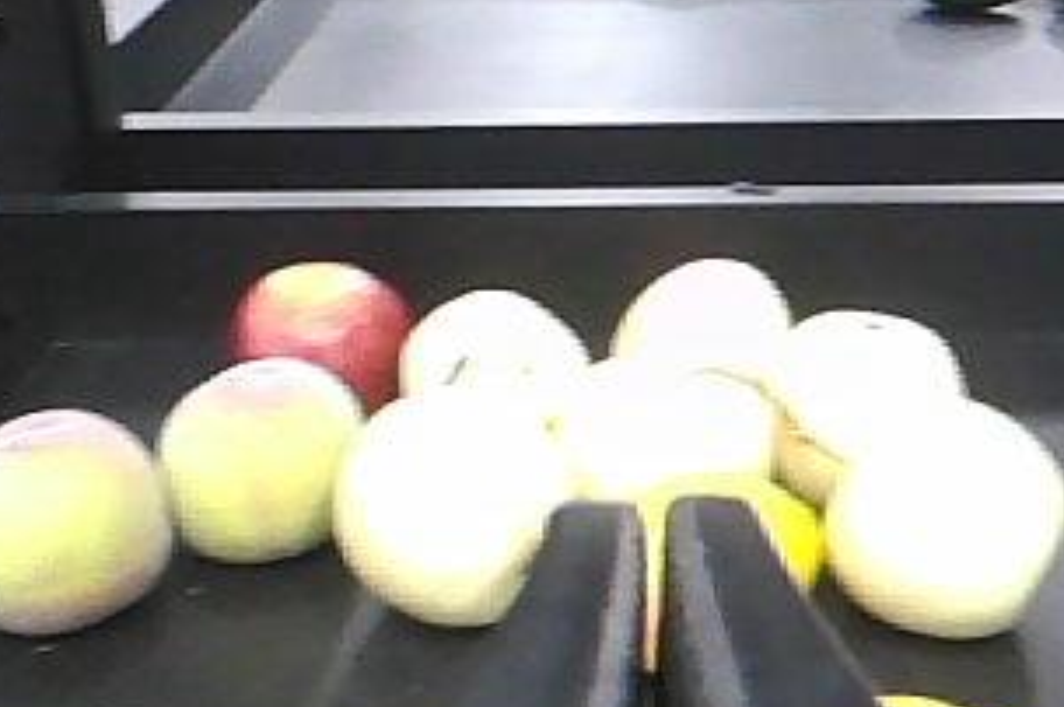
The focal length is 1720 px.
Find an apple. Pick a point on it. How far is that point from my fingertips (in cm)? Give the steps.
Where the fingertips would meet: pixel (643, 629), depth ≈ 12.0 cm
Apple: pixel (54, 526), depth ≈ 59.8 cm
Ahead = object depth − fingertip depth = 59.8 − 12.0 = 47.8 cm
Right of the fingertips ≈ -20.2 cm
Down from the fingertips ≈ 8.3 cm
Straight-line distance = √(ahead² + right² + down²) = √(47.8² + (-20.2)² + 8.3²) = 52.6 cm
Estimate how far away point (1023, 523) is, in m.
0.58
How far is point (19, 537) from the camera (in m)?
0.59
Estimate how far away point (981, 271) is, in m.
0.82
